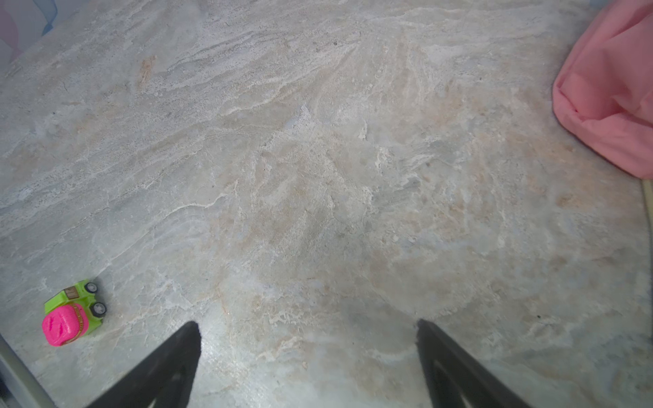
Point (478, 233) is 0 cm above the floor.
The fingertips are 13 cm off the floor.
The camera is 24 cm above the floor.
